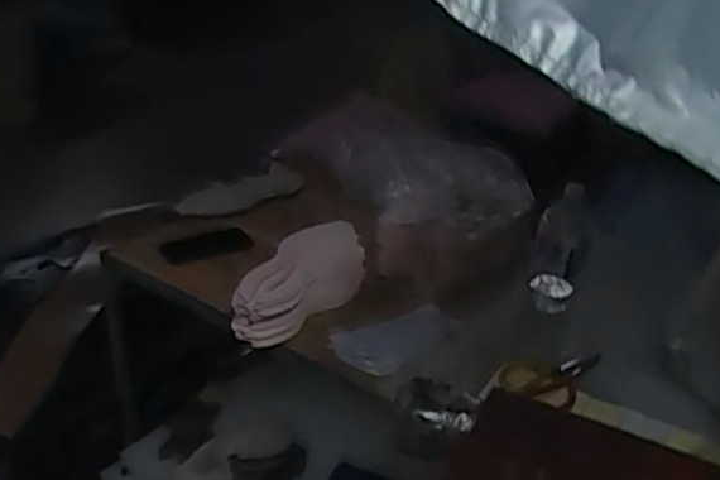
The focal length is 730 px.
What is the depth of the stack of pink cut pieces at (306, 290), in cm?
118.7
